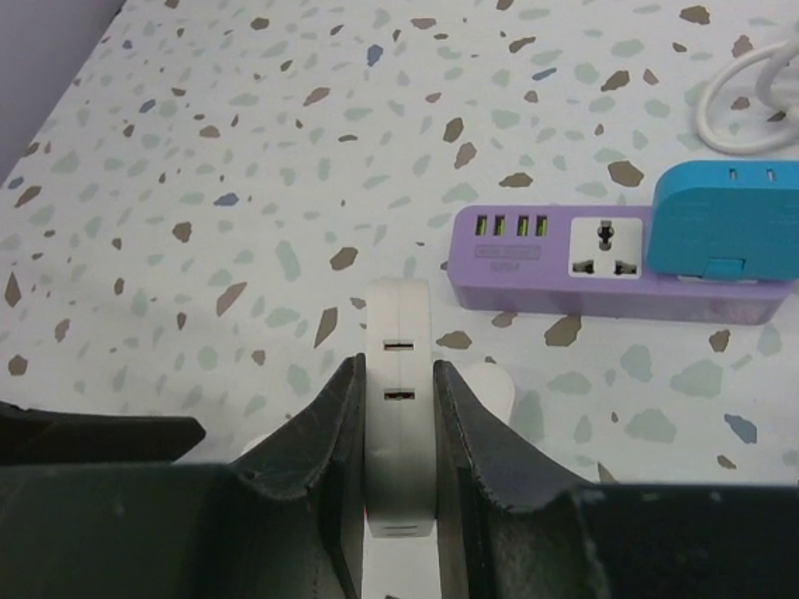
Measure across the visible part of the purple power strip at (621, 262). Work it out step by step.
Actual span ~ 5.5 cm
Edges: (618, 317), (624, 208)
Span in pixels = sqrt((624 - 618)**2 + (317 - 208)**2) = 109 px
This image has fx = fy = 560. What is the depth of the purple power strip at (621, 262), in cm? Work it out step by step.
Distance = focal length * actual span / span in pixels = 560 * 5.5 / 109 = 28.3 cm
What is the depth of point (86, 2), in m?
0.550
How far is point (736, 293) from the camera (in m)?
0.245
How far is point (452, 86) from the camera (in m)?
0.378
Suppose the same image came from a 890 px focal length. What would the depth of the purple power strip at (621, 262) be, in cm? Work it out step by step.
Distance = focal length * actual span / span in pixels = 890 * 5.5 / 109 = 44.9 cm
